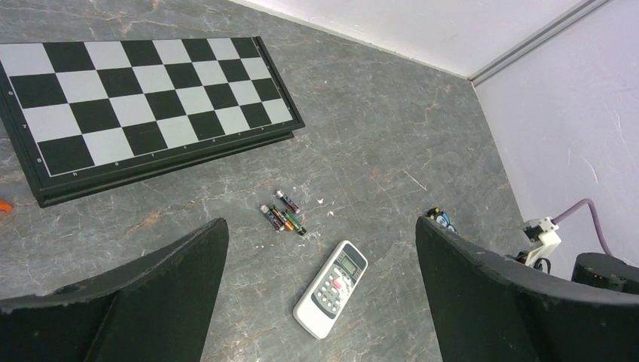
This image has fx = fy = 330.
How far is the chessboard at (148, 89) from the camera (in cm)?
38.1
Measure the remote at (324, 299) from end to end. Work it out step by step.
Real span ≈ 13.2 cm
Opposite edges: (305, 329), (358, 250)
Span in the image = sqrt((358 - 305)^2 + (329 - 250)^2) = 95 px
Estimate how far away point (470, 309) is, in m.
0.093
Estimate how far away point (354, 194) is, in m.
0.536
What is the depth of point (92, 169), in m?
0.314
